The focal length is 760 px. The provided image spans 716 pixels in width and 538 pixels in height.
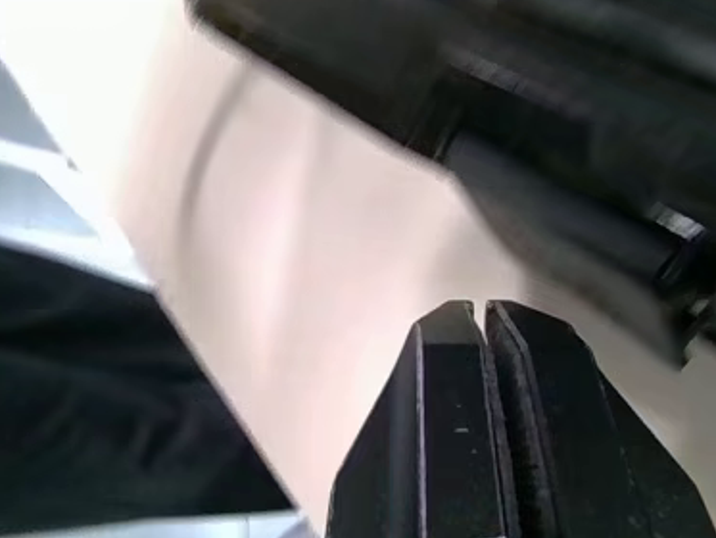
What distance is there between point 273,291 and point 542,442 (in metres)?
0.111

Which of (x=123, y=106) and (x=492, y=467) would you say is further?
(x=123, y=106)

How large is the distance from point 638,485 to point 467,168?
43 millimetres

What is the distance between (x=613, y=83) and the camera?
0.079m

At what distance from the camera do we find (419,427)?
0.219 feet

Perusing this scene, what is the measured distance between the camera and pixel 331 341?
6.07 inches

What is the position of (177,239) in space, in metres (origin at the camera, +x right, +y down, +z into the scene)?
(-0.047, -0.008, 0.199)

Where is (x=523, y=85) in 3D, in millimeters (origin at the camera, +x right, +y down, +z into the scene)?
(19, -21, 85)

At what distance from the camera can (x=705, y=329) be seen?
0.073 metres

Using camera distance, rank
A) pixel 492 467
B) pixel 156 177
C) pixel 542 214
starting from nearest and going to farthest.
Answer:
pixel 492 467 < pixel 542 214 < pixel 156 177

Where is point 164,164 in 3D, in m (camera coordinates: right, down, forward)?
(-0.053, -0.028, 0.208)

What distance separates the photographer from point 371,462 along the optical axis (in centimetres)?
6.6

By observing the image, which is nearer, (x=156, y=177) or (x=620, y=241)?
(x=620, y=241)

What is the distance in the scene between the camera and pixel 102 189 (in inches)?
9.17

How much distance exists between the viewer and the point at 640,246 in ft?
0.252

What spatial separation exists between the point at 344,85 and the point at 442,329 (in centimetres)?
4.8

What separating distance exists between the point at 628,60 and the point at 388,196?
72mm

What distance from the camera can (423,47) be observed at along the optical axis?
95mm

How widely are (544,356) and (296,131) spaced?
0.108 metres

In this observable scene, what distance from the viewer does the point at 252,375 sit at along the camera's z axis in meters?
0.171

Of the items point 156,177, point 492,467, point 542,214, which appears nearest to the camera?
point 492,467

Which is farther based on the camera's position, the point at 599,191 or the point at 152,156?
the point at 152,156
